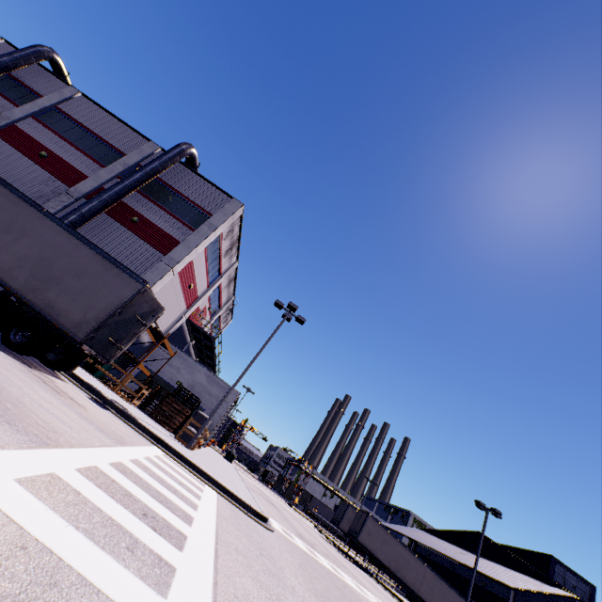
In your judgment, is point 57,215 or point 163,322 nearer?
point 57,215

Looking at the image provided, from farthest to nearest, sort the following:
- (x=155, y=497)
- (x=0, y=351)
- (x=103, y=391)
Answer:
(x=103, y=391), (x=0, y=351), (x=155, y=497)

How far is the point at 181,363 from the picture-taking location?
2494cm

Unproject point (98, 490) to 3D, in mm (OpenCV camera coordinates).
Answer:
(-2725, 2548, 4047)

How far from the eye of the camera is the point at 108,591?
2410mm

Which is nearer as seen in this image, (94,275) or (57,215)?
(94,275)

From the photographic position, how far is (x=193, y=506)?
678cm

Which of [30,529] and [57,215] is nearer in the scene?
[30,529]

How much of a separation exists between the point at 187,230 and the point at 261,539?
60.6ft

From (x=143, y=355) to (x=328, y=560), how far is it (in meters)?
18.7

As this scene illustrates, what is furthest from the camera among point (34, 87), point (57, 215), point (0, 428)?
point (34, 87)

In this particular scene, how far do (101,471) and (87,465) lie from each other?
0.90ft

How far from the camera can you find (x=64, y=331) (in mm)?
9383

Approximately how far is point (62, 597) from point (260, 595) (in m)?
3.67

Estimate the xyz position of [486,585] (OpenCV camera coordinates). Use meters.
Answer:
(20.23, 30.99, 32.78)

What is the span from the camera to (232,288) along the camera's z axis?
35.2m

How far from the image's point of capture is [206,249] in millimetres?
22688

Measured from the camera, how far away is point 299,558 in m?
10.3

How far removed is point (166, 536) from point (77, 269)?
954 cm

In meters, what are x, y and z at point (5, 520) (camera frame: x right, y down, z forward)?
(-2.30, 1.71, 2.34)

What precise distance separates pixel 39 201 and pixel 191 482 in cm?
2068

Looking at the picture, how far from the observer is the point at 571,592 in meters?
28.7

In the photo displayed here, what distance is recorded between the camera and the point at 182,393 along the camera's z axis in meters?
22.1
